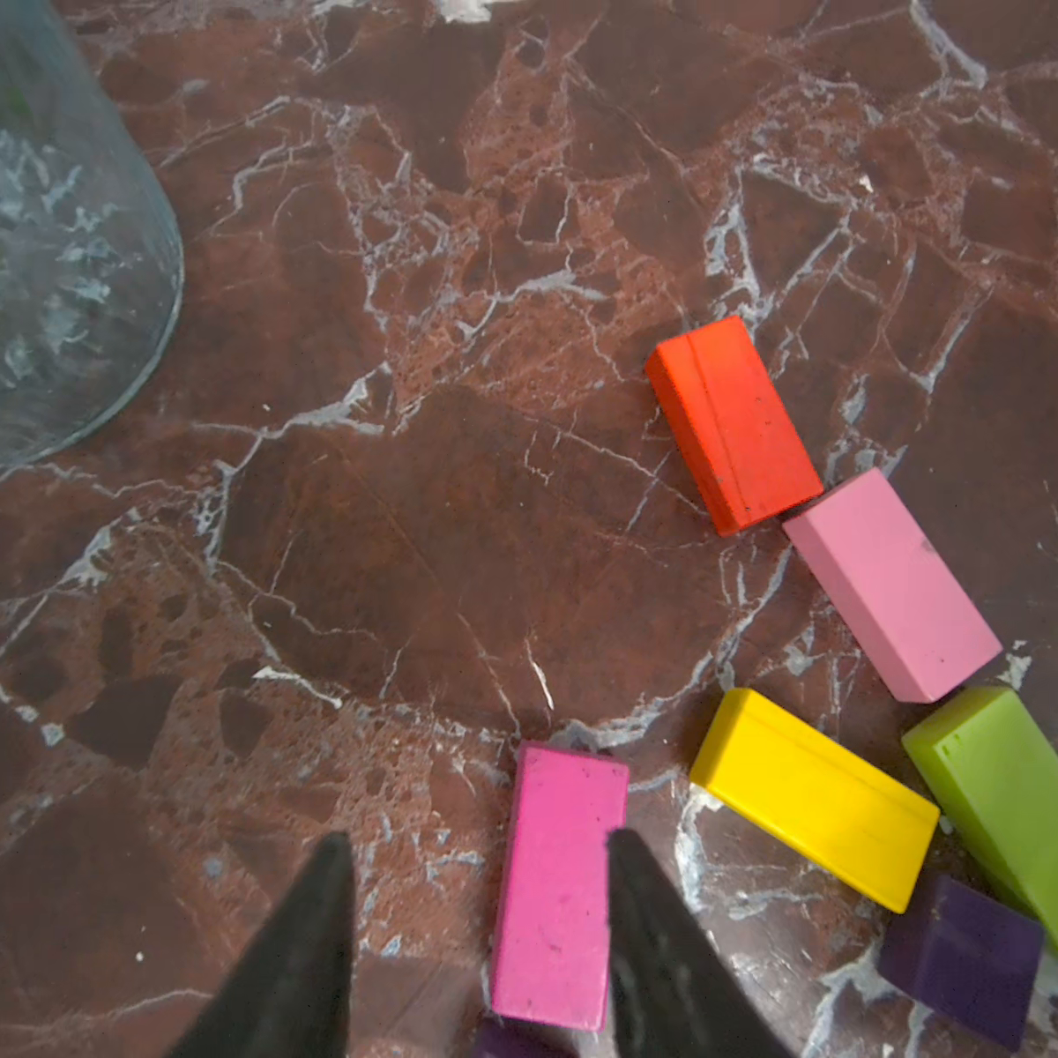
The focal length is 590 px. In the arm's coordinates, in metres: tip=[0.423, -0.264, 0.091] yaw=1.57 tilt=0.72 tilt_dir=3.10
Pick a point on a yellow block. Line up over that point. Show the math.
Yellow block: at (770, 765)
Spot straight below the gripper: (470, 787)
Offset right in the picture ≈ 0.082 m
Offset up in the picture ≈ 0.007 m
Picture right, in the arm's axes = (cos(yaw), sin(yaw)) = (cos(1.57), sin(1.57)) = (0.001, 1.000)
Picture up, in the arm's axes = (-sin(yaw), cos(yaw)) = (-1.000, 0.001)
Move = offset right × picture right + offset up × picture up = 0.082 × (0.001, 1.000) + 0.007 × (-1.000, 0.001) = (-0.007, 0.082) m
Goal = tip + move = (0.423, -0.264) + (-0.007, 0.082) = (0.416, -0.182) m
Length of the move = √((-0.007)² + 0.082²) = 0.082 m
Already lined up (within 0.02 m)? 0.082 ≥ 0.02, so no
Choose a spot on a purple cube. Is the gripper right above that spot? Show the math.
Purple cube: at (964, 945)
Spot straight below the gripper: (470, 787)
Offset right in the picture ≈ 0.129 m
Offset up in the picture ≈ -0.035 m
Picture right, in the arm's axes = (cos(yaw), sin(yaw)) = (cos(1.57), sin(1.57)) = (0.001, 1.000)
Picture up, in the arm's axes = (-sin(yaw), cos(yaw)) = (-1.000, 0.001)
Move = offset right × picture right + offset up × picture up = 0.129 × (0.001, 1.000) + (-0.035) × (-1.000, 0.001) = (0.035, 0.129) m
Goal = tip + move = (0.423, -0.264) + (0.035, 0.129) = (0.458, -0.135) m
Length of the move = √(0.035² + 0.129²) = 0.134 m
Lined up (within 0.02 m)? 0.134 ≥ 0.02, so no
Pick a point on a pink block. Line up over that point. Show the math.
Pink block: at (911, 614)
Spot straight below the gripper: (470, 787)
Offset right in the picture ≈ 0.128 m
Offset up in the picture ≈ 0.045 m
Picture right, in the arm's axes = (cos(yaw), sin(yaw)) = (cos(1.57), sin(1.57)) = (0.001, 1.000)
Picture up, in the arm's axes = (-sin(yaw), cos(yaw)) = (-1.000, 0.001)
Move = offset right × picture right + offset up × picture up = 0.128 × (0.001, 1.000) + 0.045 × (-1.000, 0.001) = (-0.045, 0.128) m
Goal = tip + move = (0.423, -0.264) + (-0.045, 0.128) = (0.378, -0.136) m
Length of the move = √((-0.045)² + 0.128²) = 0.136 m
Already lined up (within 0.02 m)? 0.136 ≥ 0.02, so no
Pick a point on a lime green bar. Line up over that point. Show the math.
Lime green bar: at (1034, 831)
Spot straight below the gripper: (470, 787)
Offset right in the picture ≈ 0.154 m
Offset up in the picture ≈ -0.010 m
Picture right, in the arm's axes = (cos(yaw), sin(yaw)) = (cos(1.57), sin(1.57)) = (0.001, 1.000)
Picture up, in the arm's axes = (-sin(yaw), cos(yaw)) = (-1.000, 0.001)
Move = offset right × picture right + offset up × picture up = 0.154 × (0.001, 1.000) + (-0.010) × (-1.000, 0.001) = (0.010, 0.154) m
Goal = tip + move = (0.423, -0.264) + (0.010, 0.154) = (0.433, -0.110) m
Length of the move = √(0.010² + 0.154²) = 0.154 m
Already lined up (within 0.02 m)? 0.154 ≥ 0.02, so no
